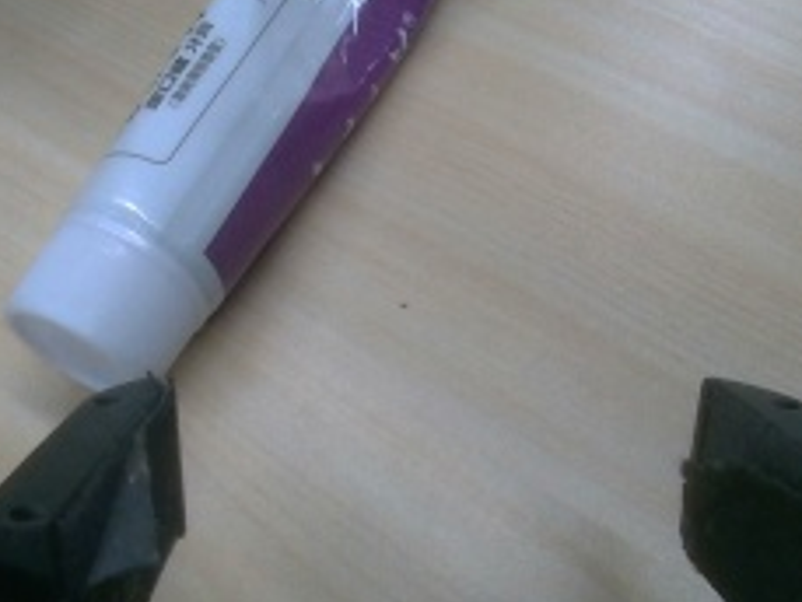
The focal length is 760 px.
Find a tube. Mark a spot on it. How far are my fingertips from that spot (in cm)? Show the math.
Where the fingertips would meet: at (423, 415), depth ≈ 11.2 cm
Tube: at (288, 54), depth ≈ 14.3 cm
Forward = object depth − fingertip depth = 14.3 − 11.2 = 3.1 cm
Right of the fingertips ≈ -2.3 cm
Down from the fingertips ≈ -6.6 cm
Total distance = √(forward² + right² + down²) = √(3.1² + (-2.3)² + (-6.6)²) = 7.6 cm
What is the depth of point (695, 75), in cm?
17.3
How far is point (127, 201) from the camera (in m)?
0.122
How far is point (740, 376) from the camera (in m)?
0.139
